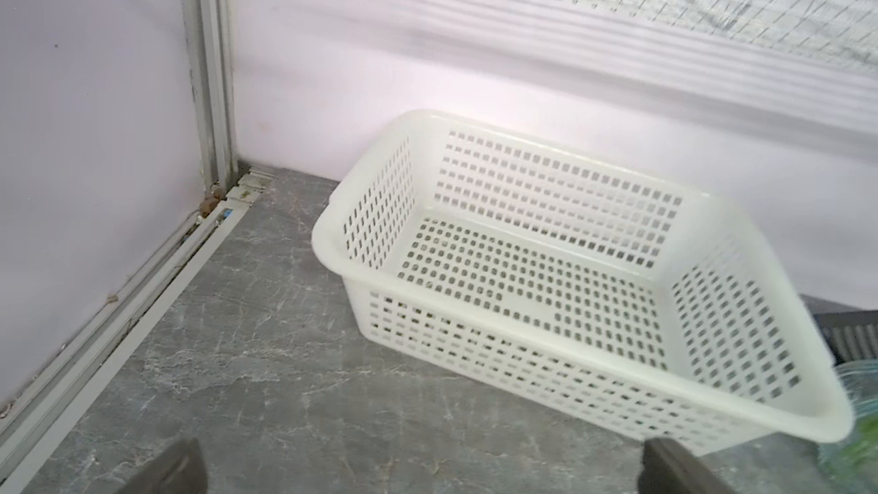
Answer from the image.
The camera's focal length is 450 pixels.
**I'm curious how wide the white basket at (554, 272) is. I need it in centimetres.**
35 centimeters

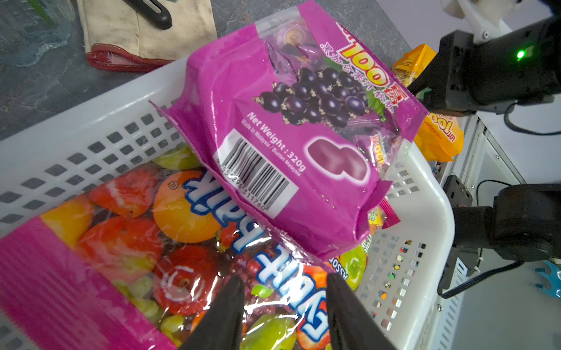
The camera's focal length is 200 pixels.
**I'm curious how wide the fruit bag at (299, 119) is. I need it in centimetres.**
13 centimeters

